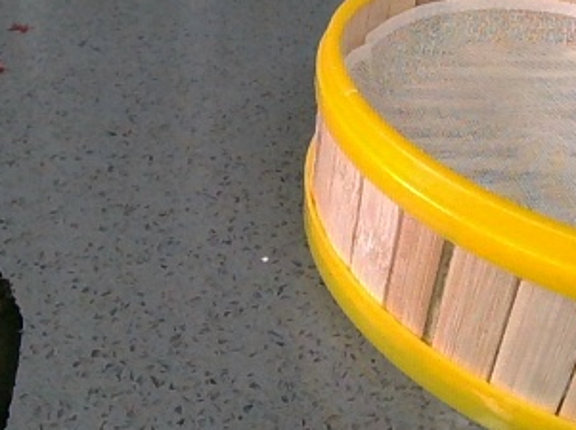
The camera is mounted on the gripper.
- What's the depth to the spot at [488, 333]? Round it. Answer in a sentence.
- The camera sees the spot at [488, 333] at a depth of 8 in.
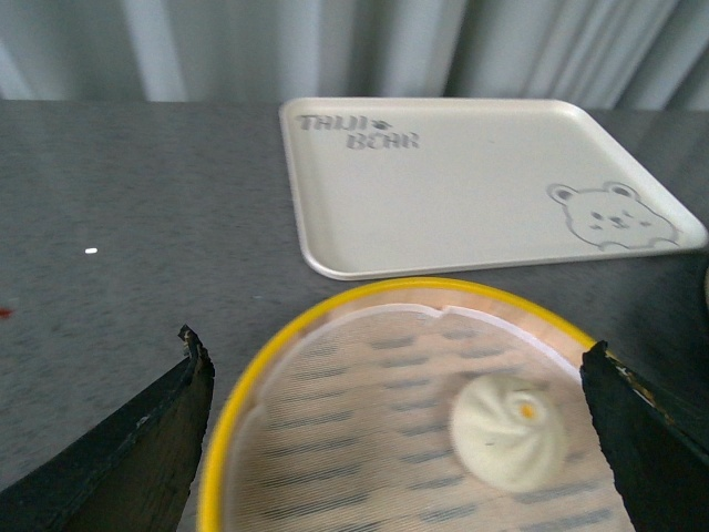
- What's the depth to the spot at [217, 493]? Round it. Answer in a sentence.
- The camera sees the spot at [217, 493] at a depth of 7 in.
